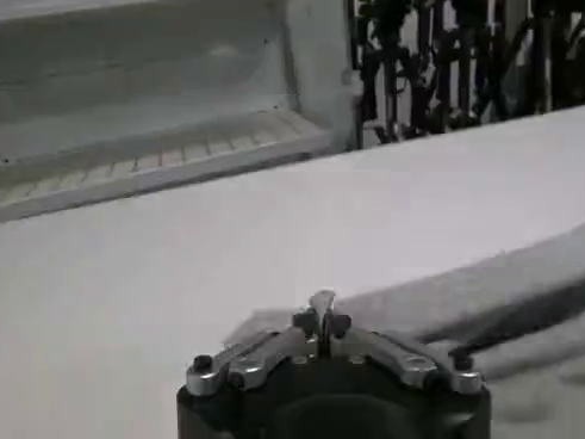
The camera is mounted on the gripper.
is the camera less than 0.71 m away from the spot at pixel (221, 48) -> no
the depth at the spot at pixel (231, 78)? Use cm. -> around 122 cm
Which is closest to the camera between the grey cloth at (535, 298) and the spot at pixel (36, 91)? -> the grey cloth at (535, 298)
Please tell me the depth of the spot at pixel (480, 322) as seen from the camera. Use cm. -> around 25 cm
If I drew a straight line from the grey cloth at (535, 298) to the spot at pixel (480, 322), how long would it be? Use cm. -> around 4 cm
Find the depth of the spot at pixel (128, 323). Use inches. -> around 12 in
